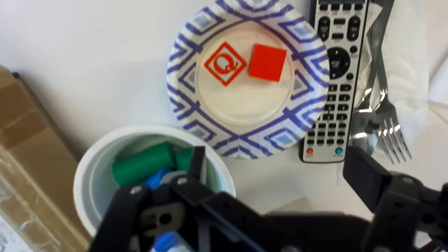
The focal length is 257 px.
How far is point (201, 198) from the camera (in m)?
0.10
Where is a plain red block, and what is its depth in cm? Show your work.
Pixel: (268, 63)
Edges: (263, 80), (270, 46)
Size in the image = sqrt((270 - 263)**2 + (80 - 46)**2) = 35 px
Actual size ~ 3.2 cm
Distance = focal length * actual size / size in the image = 257 * 3.2 / 35 = 23.5 cm
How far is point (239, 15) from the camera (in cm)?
23.7
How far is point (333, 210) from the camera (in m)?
0.32
